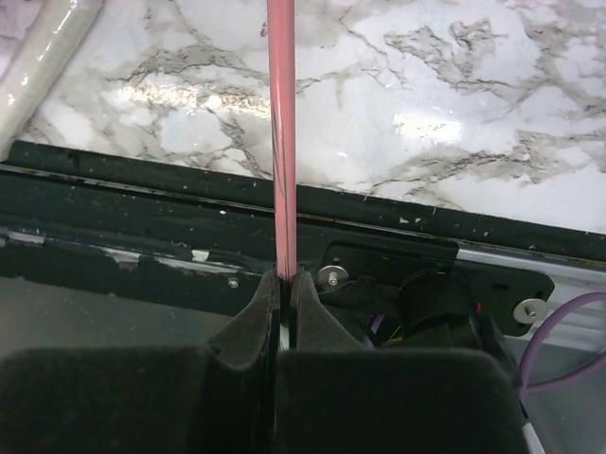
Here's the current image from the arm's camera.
Checking: how far is the spot at (330,268) from my camera right now, in cm?

33.7cm

depth from camera for the spot at (92,328)
Answer in cm.

41.9cm

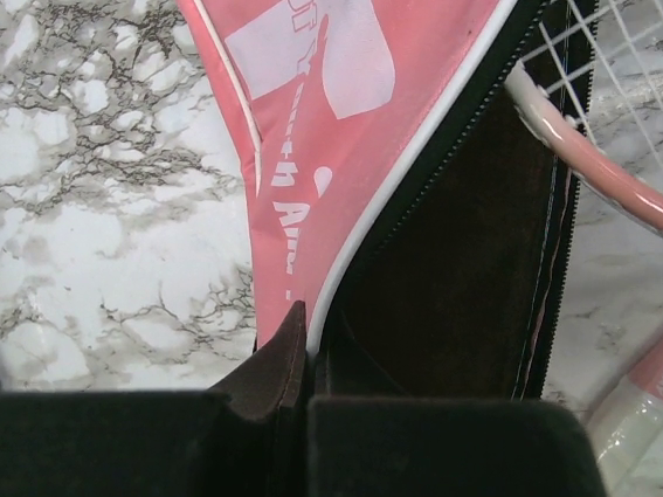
Checking: how far is the spot at (644,437) from my camera right now, in cm?

20.8cm

depth from camera for the spot at (172,67)
Answer in cm.

28.8cm

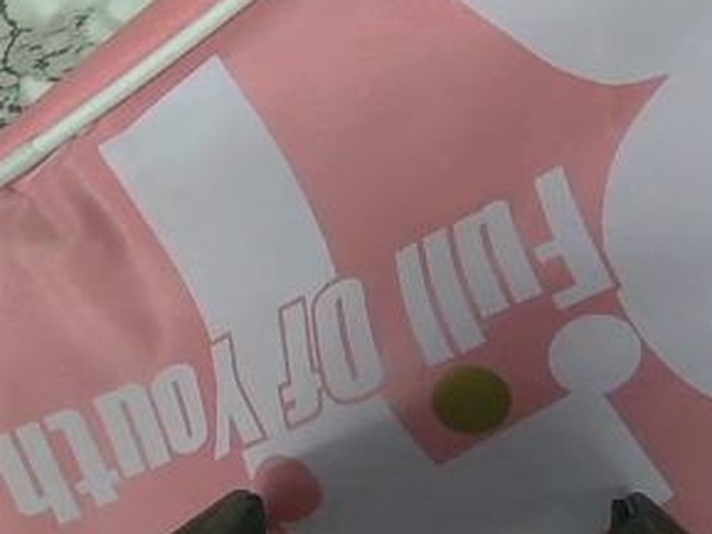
Checking: how far is the spot at (80,217) from my camera right now, in cm?

17.0cm

depth from camera for the spot at (57,377)
Answer in cm.

17.2cm

